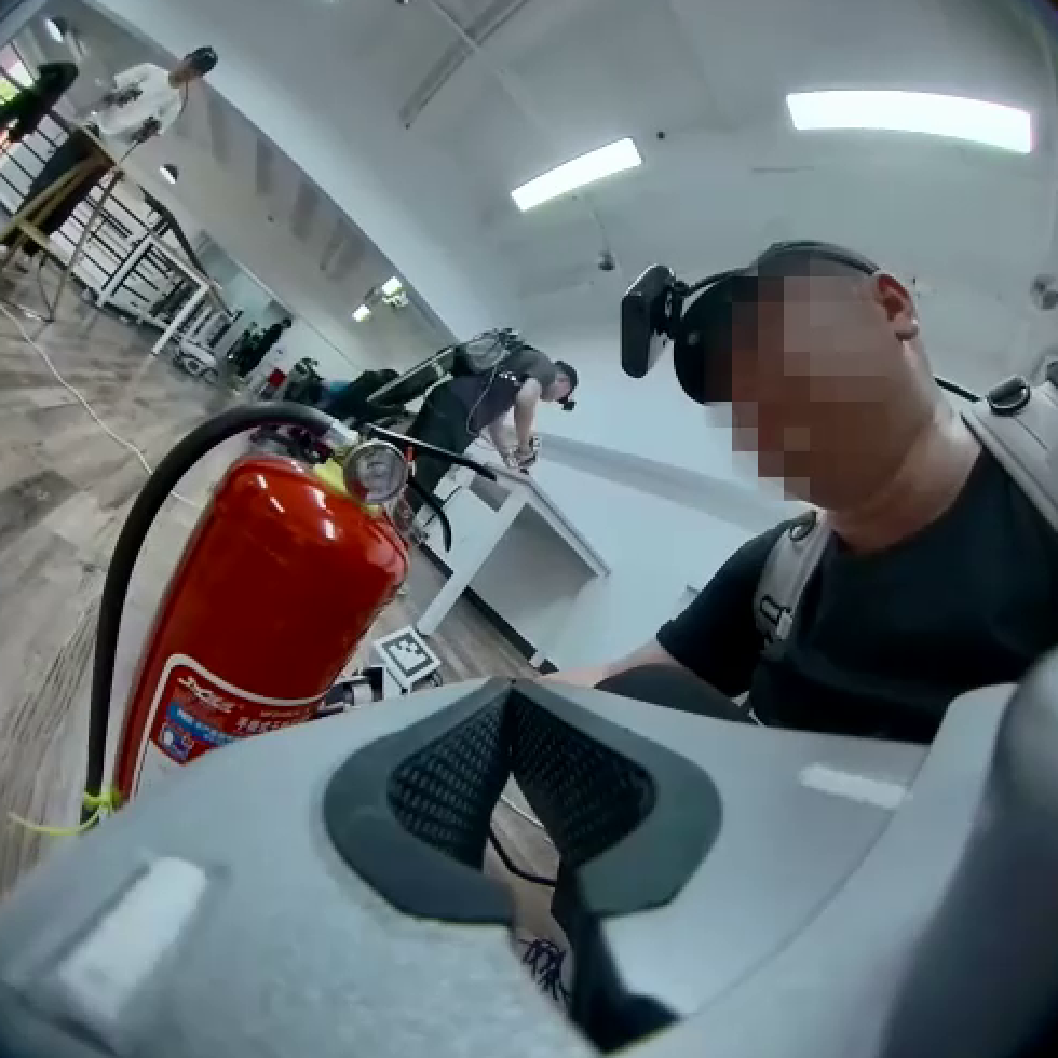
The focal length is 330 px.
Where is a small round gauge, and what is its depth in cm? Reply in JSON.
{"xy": [376, 469], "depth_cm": 17.6}
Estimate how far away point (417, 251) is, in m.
2.803
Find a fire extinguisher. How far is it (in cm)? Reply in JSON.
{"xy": [294, 558], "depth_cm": 14.3}
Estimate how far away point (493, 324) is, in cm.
356.0
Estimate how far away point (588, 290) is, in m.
2.846
